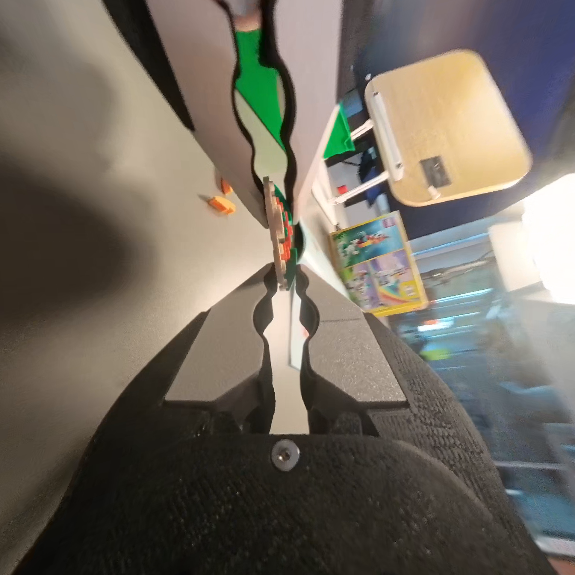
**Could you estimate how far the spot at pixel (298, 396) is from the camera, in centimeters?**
24 centimeters

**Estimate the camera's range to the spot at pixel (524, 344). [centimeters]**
431 centimeters

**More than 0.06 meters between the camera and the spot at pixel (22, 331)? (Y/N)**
Y

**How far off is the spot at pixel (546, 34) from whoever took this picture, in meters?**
1.06 meters

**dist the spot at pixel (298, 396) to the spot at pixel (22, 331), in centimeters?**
21 centimeters

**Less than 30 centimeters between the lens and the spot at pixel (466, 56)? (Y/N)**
N

